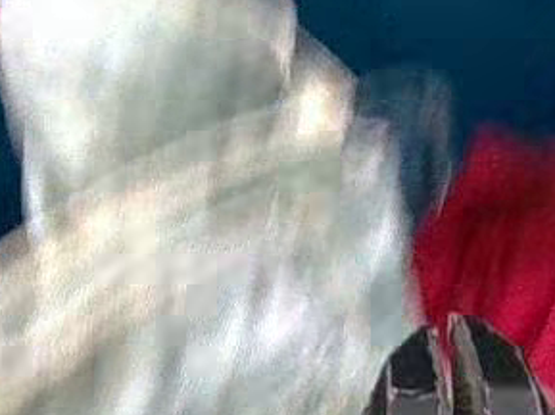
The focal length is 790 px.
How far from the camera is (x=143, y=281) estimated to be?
0.557 feet

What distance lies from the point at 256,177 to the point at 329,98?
42 millimetres

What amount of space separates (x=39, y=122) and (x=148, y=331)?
3.04 inches

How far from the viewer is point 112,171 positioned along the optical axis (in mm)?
205

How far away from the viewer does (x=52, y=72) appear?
0.693 feet

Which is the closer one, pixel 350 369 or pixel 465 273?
pixel 350 369

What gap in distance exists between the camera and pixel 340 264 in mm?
207

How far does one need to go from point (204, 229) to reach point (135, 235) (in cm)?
1.6

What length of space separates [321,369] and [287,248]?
31 mm

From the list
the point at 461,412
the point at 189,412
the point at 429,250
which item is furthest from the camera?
the point at 429,250

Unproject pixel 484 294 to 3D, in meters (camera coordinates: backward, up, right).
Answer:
(-0.310, -0.035, 0.084)

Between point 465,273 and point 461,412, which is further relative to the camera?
point 465,273

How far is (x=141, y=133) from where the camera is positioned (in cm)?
20.6

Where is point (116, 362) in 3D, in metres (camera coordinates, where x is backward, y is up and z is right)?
(-0.160, -0.031, -0.032)

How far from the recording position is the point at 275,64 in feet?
0.729

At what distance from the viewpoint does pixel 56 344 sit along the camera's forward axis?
15.7 cm

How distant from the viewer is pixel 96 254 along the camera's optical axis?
0.566ft

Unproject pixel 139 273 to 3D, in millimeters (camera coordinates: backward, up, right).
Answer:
(-171, -14, -29)

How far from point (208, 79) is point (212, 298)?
0.216 ft

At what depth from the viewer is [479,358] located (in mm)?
89

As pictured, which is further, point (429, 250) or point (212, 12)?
point (429, 250)

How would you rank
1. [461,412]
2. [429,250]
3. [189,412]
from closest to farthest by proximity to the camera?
[461,412] → [189,412] → [429,250]
